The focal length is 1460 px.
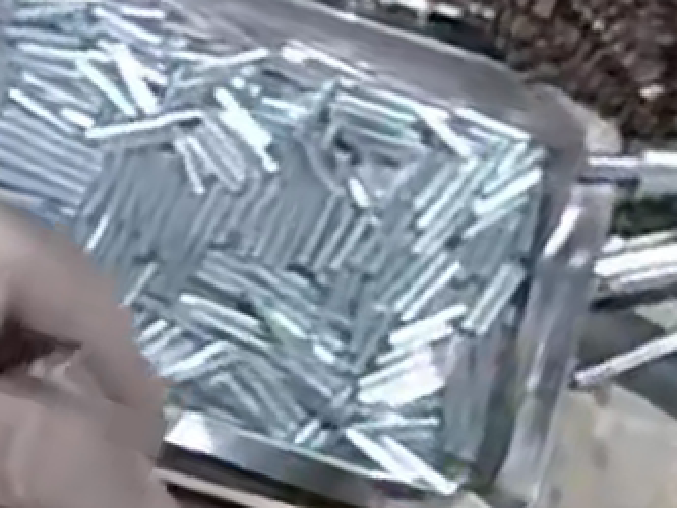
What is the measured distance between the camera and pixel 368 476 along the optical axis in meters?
0.461

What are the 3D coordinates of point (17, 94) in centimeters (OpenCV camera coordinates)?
(-11.3, -5.6, 50.6)

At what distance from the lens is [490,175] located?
1.727ft

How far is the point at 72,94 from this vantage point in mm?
513

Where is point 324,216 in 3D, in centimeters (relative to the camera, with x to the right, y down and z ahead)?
(-0.5, -1.3, 51.2)

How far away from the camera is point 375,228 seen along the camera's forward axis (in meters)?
0.513

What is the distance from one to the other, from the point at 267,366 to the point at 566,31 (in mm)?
155

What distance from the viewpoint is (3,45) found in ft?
1.677

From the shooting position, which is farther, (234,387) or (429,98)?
(429,98)

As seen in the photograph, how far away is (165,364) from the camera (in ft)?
1.586

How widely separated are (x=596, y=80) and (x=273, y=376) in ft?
0.497

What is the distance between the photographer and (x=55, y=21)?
51.8 cm

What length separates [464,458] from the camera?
1.578ft

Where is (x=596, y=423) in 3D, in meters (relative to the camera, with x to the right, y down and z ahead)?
(0.084, 0.056, 0.499)

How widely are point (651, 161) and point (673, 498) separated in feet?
0.361

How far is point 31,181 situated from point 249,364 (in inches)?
3.87

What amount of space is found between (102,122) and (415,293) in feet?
0.409

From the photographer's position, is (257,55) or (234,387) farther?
(257,55)

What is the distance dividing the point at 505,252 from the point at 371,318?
54 millimetres

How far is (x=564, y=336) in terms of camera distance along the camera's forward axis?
47.9cm

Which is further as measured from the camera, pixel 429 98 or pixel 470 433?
pixel 429 98
